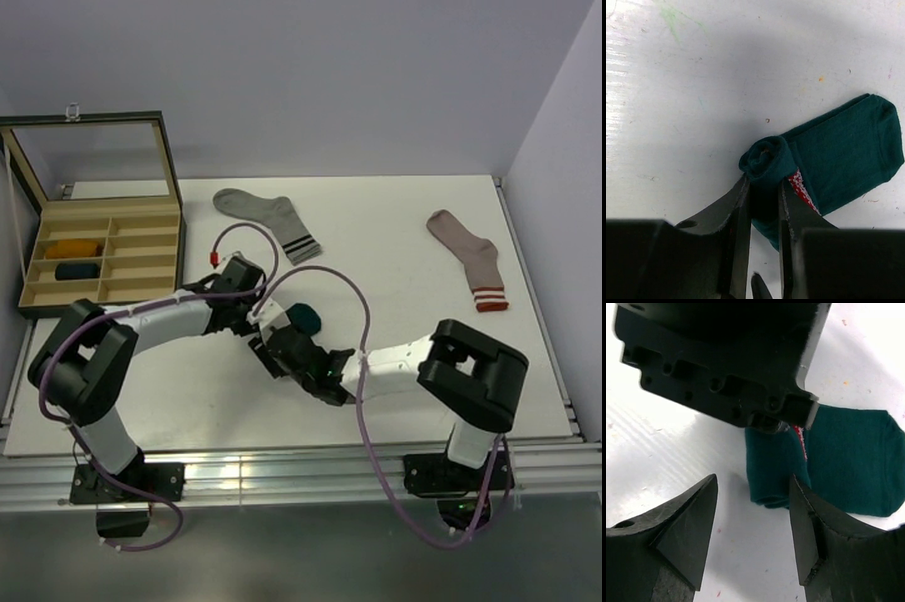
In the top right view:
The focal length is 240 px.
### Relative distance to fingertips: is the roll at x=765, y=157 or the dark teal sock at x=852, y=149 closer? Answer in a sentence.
Of the roll at x=765, y=157 and the dark teal sock at x=852, y=149, the manipulator's fingertips sit nearer to the roll.

